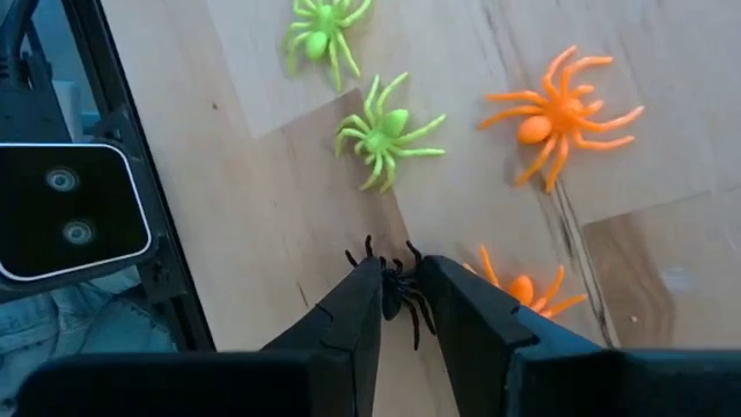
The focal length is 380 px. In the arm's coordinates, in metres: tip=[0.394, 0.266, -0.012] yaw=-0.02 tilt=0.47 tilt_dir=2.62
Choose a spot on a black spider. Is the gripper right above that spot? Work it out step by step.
Black spider: at (397, 291)
Going straight down, the gripper lands at: (412, 272)
Error right in the image ≈ -0.004 m
Error up in the image ≈ -0.006 m
Image right, in the arm's axes = (cos(yaw), sin(yaw)) = (cos(-0.02), sin(-0.02)) = (1.000, -0.020)
Image up, in the arm's axes = (-sin(yaw), cos(yaw)) = (0.020, 1.000)
Move = error right × image right + error up × image up = -0.004 × (1.000, -0.020) + (-0.006) × (0.020, 1.000) = (-0.004, -0.006) m
Goal = tip + move = (0.394, 0.266) + (-0.004, -0.006) = (0.390, 0.260) m
Length of the move = √((-0.004)² + (-0.006)²) = 0.007 m
Lined up (within 0.02 m)? 0.007 < 0.02, so yes
